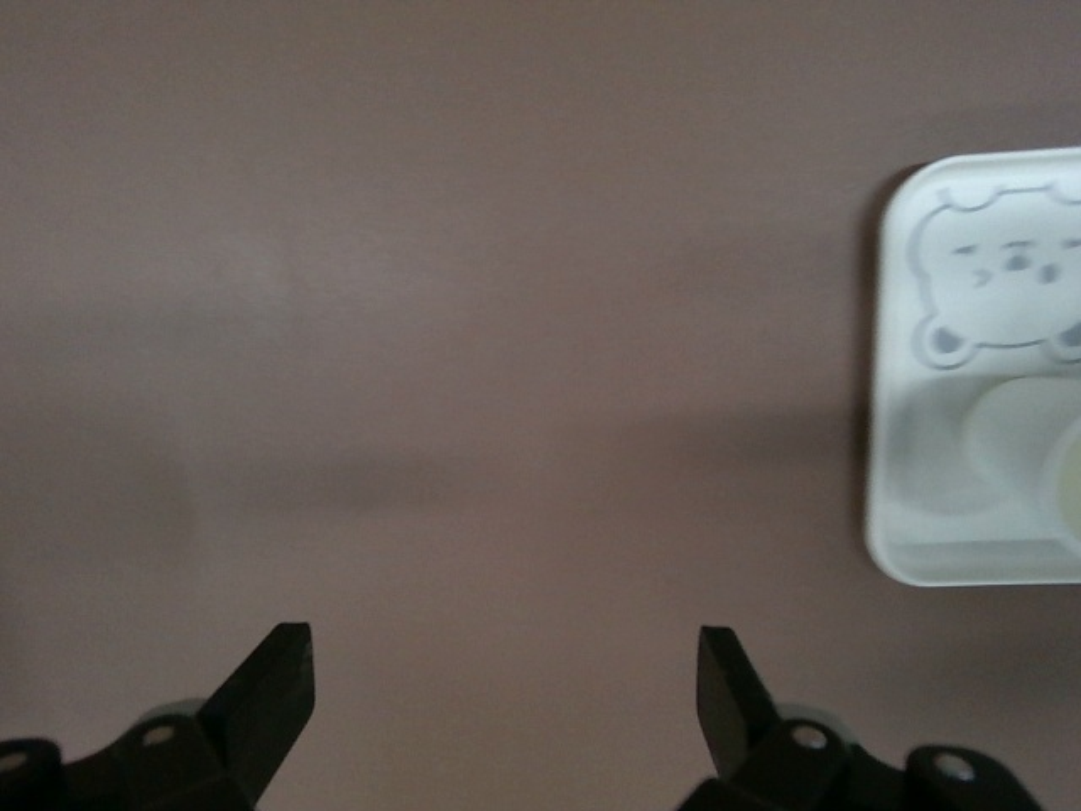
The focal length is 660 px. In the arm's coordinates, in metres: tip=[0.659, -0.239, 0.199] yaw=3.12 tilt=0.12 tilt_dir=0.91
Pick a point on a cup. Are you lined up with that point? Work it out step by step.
Cup: at (1022, 429)
Spot straight below the gripper: (553, 456)
Gap right in the image ≈ 0.224 m
Gap up in the image ≈ 0.024 m
Image right, in the arm's axes = (cos(yaw), sin(yaw)) = (cos(3.12), sin(3.12)) = (-1.000, 0.022)
Image up, in the arm's axes = (-sin(yaw), cos(yaw)) = (-0.022, -1.000)
Move = gap right × image right + gap up × image up = 0.224 × (-1.000, 0.022) + 0.024 × (-0.022, -1.000) = (-0.225, -0.019) m
New position = tip + move = (0.659, -0.239) + (-0.225, -0.019) = (0.434, -0.258) m
Distance to move = √((-0.225)² + (-0.019)²) = 0.226 m
Lined up (within 0.02 m)? 0.226 ≥ 0.02, so no
